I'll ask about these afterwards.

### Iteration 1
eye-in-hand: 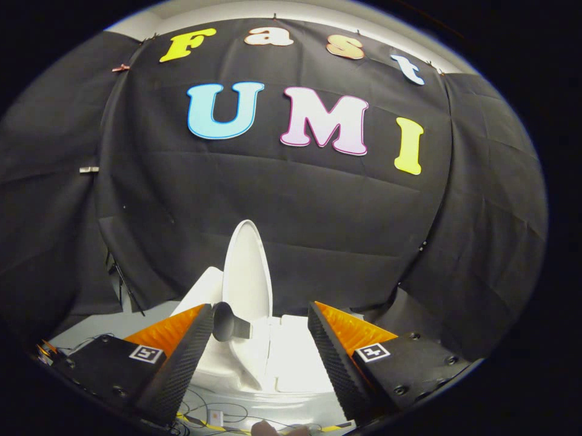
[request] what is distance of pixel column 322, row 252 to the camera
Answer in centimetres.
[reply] 97.0 centimetres
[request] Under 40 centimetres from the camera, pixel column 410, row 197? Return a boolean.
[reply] false
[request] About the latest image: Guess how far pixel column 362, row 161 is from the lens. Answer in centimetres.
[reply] 82.1 centimetres
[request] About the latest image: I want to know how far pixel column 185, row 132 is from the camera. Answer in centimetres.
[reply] 72.6 centimetres

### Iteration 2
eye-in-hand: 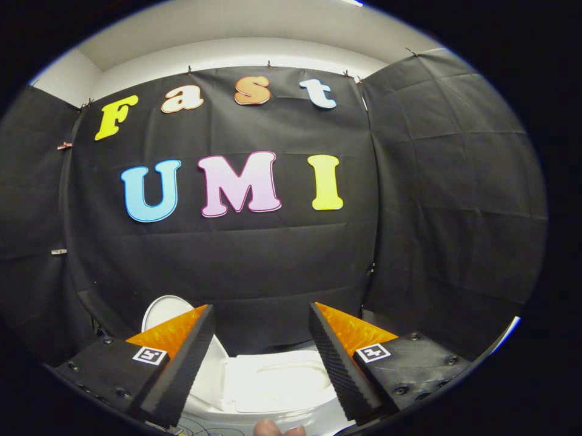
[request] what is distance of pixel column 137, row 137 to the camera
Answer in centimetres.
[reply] 72.9 centimetres
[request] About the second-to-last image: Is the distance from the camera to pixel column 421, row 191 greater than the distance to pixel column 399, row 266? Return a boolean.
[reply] false
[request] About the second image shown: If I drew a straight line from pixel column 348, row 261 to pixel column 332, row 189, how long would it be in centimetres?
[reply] 46.4 centimetres
